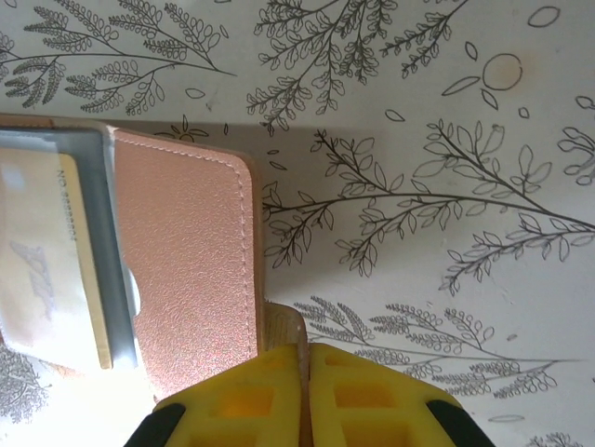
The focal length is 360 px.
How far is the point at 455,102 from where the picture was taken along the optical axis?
3.77 inches

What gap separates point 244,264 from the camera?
10.1cm

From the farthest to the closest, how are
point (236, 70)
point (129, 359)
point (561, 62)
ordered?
point (129, 359), point (236, 70), point (561, 62)

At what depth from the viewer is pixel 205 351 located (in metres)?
0.115

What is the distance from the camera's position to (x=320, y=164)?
0.362ft

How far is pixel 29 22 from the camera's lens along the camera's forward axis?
0.119 m

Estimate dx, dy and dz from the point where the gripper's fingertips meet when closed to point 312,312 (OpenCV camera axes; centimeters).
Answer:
(0.3, -0.4, 3.6)

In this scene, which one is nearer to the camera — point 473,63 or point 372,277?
point 473,63

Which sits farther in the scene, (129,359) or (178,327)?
(129,359)

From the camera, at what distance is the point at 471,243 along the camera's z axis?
0.351 feet

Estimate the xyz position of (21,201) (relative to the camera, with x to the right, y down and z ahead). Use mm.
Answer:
(-95, -7, 122)

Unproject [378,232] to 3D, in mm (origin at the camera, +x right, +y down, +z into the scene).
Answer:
(24, 3, 113)

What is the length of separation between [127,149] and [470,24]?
0.329 feet

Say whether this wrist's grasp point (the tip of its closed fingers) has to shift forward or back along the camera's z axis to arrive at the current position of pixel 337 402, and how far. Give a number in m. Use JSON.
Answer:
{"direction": "back", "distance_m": 0.023}

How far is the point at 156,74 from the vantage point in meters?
0.114

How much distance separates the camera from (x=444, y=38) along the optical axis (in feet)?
0.300

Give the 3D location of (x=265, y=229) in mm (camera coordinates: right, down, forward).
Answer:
(-12, 2, 123)

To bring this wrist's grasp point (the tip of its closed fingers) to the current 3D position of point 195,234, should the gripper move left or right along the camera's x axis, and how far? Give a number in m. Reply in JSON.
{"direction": "left", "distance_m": 0.031}

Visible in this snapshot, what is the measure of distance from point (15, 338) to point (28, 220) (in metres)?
0.059

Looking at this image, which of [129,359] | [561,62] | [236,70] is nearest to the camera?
[561,62]

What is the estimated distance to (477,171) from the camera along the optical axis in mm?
100

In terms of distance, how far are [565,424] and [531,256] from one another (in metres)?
0.062

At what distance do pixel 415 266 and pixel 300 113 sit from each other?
0.193ft

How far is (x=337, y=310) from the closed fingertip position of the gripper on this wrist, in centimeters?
3.5

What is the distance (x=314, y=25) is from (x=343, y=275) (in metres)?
0.075

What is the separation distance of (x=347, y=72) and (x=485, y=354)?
99mm

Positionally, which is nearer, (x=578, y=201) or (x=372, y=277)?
(x=578, y=201)
